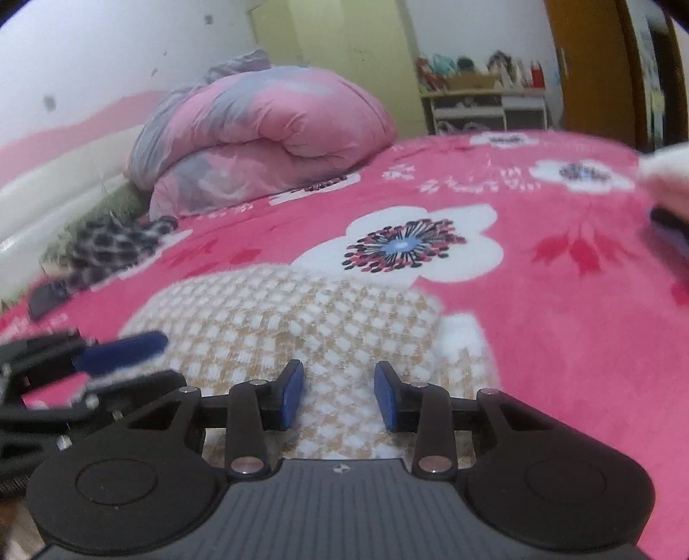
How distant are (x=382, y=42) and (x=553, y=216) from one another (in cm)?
189.9

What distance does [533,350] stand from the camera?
185mm

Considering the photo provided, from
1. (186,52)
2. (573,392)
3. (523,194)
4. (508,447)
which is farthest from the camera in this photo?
(186,52)

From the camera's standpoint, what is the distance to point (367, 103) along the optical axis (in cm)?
79.6

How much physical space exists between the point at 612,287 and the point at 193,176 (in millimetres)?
879

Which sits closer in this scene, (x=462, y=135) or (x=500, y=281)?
(x=500, y=281)

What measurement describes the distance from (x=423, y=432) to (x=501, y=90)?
6.828 feet

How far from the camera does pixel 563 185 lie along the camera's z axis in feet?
1.369

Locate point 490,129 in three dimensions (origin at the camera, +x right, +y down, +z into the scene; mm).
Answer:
(891, -1004, 1606)

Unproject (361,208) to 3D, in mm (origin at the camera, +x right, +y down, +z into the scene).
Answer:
(30, -137, 495)

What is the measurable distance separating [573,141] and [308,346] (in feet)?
3.501

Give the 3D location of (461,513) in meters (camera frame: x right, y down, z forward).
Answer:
(0.020, 0.037, 0.043)

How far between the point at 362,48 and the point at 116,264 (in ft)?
6.251

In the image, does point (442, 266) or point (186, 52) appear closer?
point (442, 266)

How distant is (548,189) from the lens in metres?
0.408

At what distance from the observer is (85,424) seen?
0.095m

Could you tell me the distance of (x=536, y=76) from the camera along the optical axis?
133.0 centimetres

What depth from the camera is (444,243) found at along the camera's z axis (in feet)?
1.114

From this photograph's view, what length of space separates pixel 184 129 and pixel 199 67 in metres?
1.206

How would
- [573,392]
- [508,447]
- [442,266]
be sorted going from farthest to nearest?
[442,266], [573,392], [508,447]

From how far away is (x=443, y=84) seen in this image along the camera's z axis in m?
1.622

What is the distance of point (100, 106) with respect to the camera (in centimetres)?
93.3

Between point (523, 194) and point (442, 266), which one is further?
point (523, 194)
